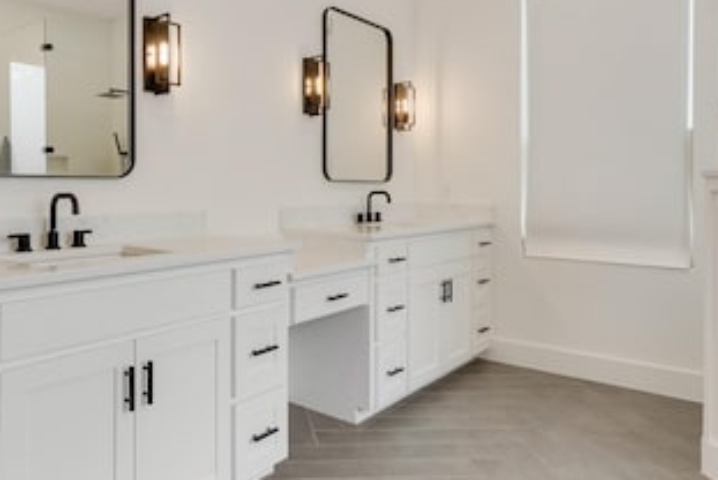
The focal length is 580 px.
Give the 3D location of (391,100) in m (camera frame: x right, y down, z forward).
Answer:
(0.19, -0.99, 4.04)

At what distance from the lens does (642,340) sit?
3.71 meters

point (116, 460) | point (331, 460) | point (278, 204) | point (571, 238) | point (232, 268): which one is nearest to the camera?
point (116, 460)

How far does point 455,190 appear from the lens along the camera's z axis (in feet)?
13.9

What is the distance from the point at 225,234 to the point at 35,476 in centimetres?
148

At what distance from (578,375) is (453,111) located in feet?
6.12

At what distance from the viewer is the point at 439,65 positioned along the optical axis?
4.24 metres

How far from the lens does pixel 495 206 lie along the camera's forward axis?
410cm

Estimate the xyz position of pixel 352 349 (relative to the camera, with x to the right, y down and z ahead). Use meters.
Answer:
(-0.06, 0.51, 2.89)

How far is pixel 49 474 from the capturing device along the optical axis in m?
1.43

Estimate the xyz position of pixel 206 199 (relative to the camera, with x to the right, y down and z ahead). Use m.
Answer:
(-0.73, -0.20, 2.63)

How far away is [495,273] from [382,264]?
4.88ft

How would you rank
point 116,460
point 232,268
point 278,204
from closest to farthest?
point 116,460 < point 232,268 < point 278,204

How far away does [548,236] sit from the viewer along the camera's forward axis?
398 centimetres

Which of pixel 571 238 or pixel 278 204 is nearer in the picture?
pixel 278 204

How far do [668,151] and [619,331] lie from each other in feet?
3.53

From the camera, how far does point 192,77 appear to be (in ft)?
8.27

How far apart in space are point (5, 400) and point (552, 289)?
3334mm

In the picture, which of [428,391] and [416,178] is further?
[416,178]

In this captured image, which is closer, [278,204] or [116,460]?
[116,460]

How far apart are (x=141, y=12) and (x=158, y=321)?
4.50 feet

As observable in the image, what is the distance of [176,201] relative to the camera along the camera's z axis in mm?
2474

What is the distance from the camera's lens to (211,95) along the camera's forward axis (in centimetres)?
263
